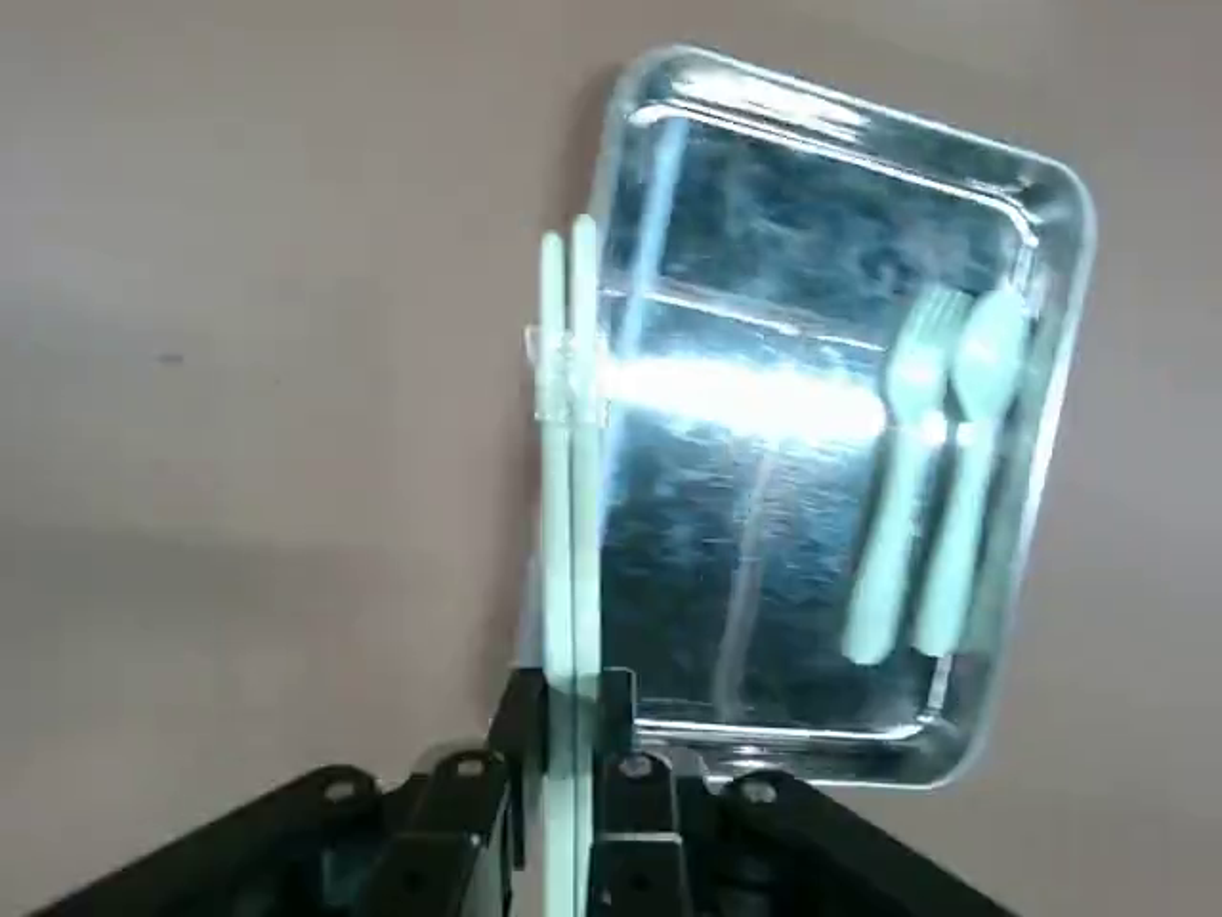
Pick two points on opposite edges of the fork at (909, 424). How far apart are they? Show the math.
True size ≈ 16.3 cm
Endpoints: (866, 663), (935, 285)
Size in the image = √((935 - 866)² + (663 - 285)²) = 384 px
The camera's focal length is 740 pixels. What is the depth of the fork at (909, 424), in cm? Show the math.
Distance = focal length · true size / size in the image = 740 · 16.3 / 384 = 31.4 cm
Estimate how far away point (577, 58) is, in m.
0.268
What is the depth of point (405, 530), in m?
0.271
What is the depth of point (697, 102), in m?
0.274
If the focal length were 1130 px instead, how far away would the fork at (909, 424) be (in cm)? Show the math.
Distance = focal length · true size / size in the image = 1130 · 16.3 / 384 = 48.0 cm
